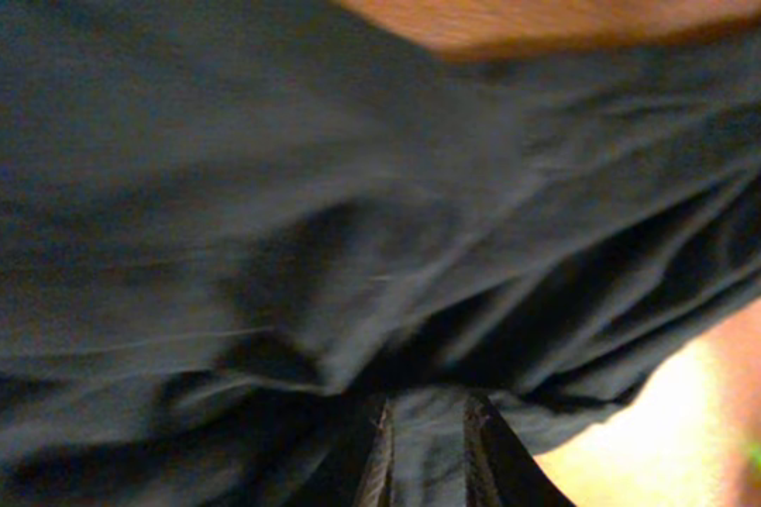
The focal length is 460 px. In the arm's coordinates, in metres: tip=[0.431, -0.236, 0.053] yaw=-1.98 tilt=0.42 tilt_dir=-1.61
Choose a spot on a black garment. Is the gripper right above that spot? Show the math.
Black garment: pixel (313, 220)
Going straight down, the gripper lands at: (369, 320)
Offset right in the image ≈ -0.013 m
Offset up in the image ≈ 0.030 m
Image right, in the arm's axes = (cos(yaw), sin(yaw)) = (cos(-1.98), sin(-1.98)) = (-0.398, -0.917)
Image up, in the arm's axes = (-sin(yaw), cos(yaw)) = (0.917, -0.398)
Move = offset right × image right + offset up × image up = -0.013 × (-0.398, -0.917) + 0.030 × (0.917, -0.398) = (0.033, 0.000) m
Goal = tip + move = (0.431, -0.236) + (0.033, 0.000) = (0.464, -0.236) m
Distance to move = √(0.033² + 0.000²) = 0.033 m
Lined up (within 0.02 m)? 0.033 ≥ 0.02, so no
